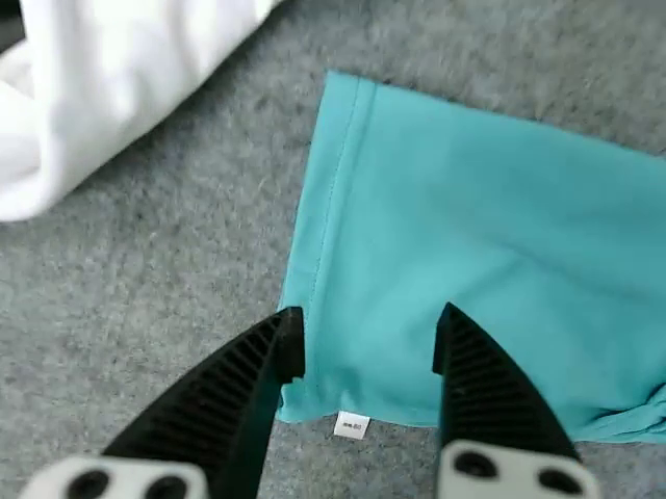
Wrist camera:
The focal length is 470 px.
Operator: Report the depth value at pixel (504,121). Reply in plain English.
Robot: Depth: 187 mm.
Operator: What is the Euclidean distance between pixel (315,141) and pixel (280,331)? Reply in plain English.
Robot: Around 93 mm, point to point.
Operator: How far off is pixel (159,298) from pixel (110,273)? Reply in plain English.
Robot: I'd say 23 mm.
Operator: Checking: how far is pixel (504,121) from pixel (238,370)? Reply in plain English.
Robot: Around 144 mm, point to point.
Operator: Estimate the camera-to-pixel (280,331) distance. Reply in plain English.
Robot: That's 120 mm.
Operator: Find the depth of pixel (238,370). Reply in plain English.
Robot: 103 mm, roughly.
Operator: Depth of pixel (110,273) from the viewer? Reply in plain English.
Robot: 202 mm.
